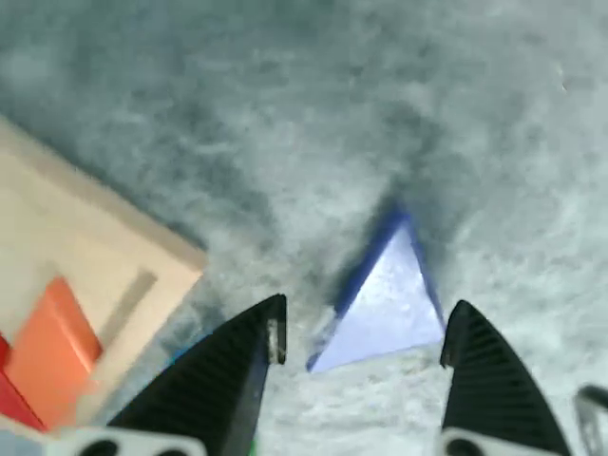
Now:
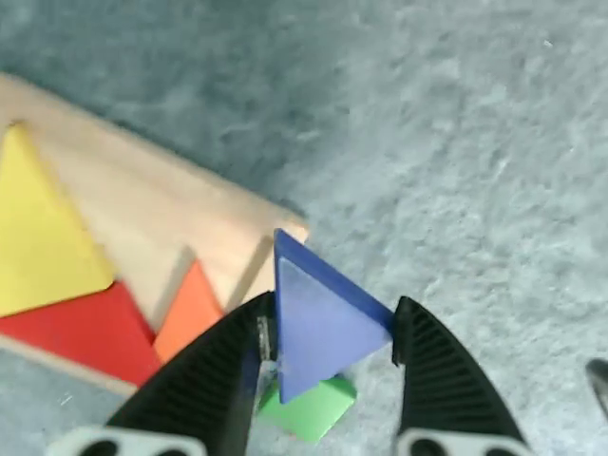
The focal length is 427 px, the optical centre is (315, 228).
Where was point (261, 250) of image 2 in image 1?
[142, 282]
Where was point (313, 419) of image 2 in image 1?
out of view
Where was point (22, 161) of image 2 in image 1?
out of view
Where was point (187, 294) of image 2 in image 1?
[44, 320]
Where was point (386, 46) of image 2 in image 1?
[326, 46]
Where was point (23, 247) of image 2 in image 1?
out of view
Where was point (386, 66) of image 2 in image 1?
[323, 75]
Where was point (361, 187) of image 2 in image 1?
[278, 224]
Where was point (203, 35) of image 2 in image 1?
out of view
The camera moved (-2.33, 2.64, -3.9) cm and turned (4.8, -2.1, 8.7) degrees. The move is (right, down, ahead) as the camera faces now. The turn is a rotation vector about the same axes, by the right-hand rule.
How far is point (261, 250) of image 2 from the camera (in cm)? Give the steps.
Same point in image 1: (142, 282)
Lens distortion: small
With the camera's turn undone = (142, 282) rotated by (-4.8, 2.1, -8.7) degrees = (170, 342)
Parallax in y = 342 − 250 = 92 px
Pixels from centre = 342 − 228 = 114 px
Depth = (focal length × move down − pixels from centre × move ahead) / parallax = (427 × 2.64 − 114 × (-3.9)) / 92 = (1127.28 − (-444.6)) / 92 = 1571.88 / 92 = 17.1 cm
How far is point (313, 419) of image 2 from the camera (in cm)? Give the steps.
Same point in image 1: out of view, so can't triangulate
Depth ≈ 20.7 cm
